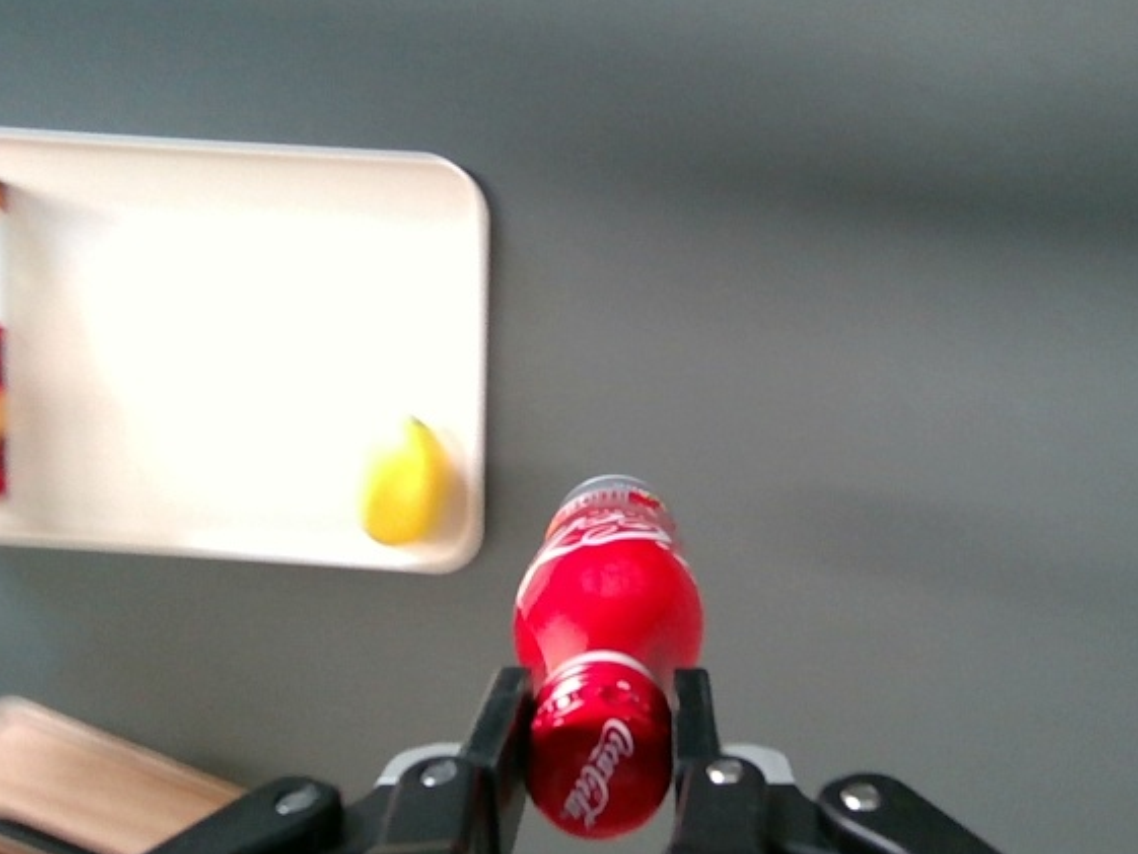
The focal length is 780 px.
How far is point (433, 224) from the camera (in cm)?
48.6
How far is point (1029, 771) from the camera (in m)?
0.557
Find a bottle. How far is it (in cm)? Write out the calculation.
Location: (607, 617)
Opposite edges: (518, 658), (698, 658)
Apparent size = 698 - 518 = 180 px
Actual size ~ 4.0 cm
Distance from the camera = focal length * actual size / apparent size = 780 * 4.0 / 180 = 17.3 cm
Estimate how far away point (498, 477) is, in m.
0.518
